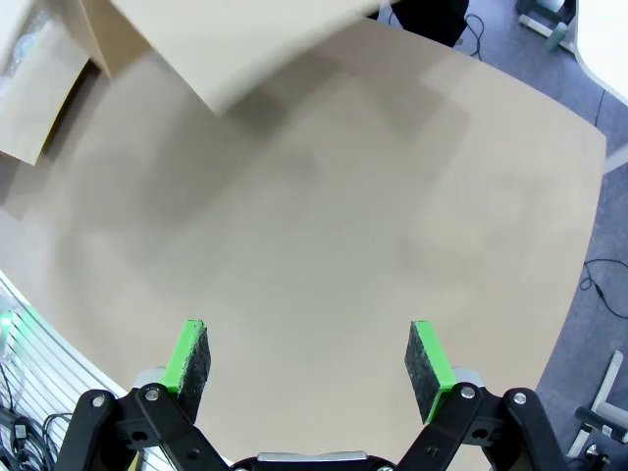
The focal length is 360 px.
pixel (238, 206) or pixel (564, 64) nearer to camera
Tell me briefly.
Pixel (238, 206), it seems.
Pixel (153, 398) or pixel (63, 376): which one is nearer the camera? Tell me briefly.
Closer: pixel (153, 398)
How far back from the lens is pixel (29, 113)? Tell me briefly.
I'd estimate 0.367m.
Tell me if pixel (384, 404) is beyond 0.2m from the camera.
Yes.
